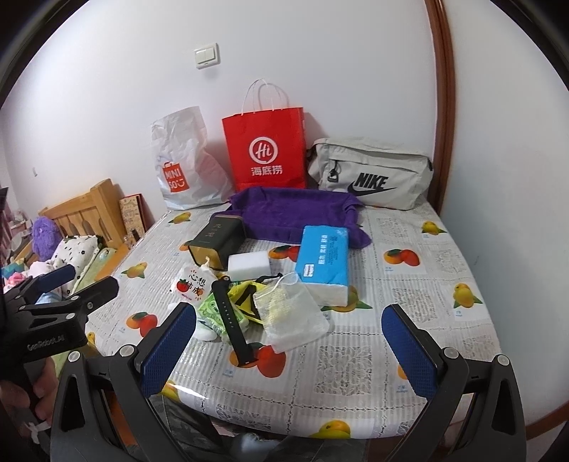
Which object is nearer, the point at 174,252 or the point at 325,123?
the point at 174,252

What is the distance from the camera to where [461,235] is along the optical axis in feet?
1.860

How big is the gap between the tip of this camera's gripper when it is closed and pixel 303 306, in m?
0.198

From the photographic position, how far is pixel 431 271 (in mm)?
379

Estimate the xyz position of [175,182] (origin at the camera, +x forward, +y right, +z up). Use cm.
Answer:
(59.9, -35.4, 18.5)

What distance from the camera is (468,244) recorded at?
52.7cm

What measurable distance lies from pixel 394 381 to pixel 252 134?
2.175 ft

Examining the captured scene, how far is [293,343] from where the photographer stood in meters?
0.295

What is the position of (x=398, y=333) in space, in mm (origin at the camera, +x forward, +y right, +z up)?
(88, 52, -44)

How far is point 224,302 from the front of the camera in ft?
1.001

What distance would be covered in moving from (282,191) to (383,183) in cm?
29.9

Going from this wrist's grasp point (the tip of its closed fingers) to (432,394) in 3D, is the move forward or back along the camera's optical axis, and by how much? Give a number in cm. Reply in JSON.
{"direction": "back", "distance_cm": 7.6}

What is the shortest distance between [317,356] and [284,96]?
71.6 centimetres

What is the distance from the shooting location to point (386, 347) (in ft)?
0.898

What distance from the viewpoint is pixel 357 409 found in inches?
8.24

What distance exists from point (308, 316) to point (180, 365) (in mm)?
219

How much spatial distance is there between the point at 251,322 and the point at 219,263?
14.8 centimetres

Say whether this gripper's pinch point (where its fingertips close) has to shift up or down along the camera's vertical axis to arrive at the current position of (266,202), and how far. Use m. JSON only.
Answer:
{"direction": "up", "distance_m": 0.157}

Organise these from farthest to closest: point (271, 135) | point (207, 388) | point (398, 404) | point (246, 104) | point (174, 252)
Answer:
point (246, 104), point (271, 135), point (174, 252), point (207, 388), point (398, 404)

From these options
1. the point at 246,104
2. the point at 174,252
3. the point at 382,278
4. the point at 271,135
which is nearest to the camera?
the point at 382,278

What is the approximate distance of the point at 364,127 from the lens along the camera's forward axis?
633mm

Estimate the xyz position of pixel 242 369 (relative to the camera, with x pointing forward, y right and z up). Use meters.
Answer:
(0.272, -0.067, -0.184)

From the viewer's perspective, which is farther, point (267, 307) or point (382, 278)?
point (382, 278)

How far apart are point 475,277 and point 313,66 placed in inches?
32.73

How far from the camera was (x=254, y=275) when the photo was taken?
41.0 centimetres

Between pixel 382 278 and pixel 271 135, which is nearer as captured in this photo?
pixel 382 278

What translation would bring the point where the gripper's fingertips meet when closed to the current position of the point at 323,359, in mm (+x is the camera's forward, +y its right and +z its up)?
(147, 47, -131)
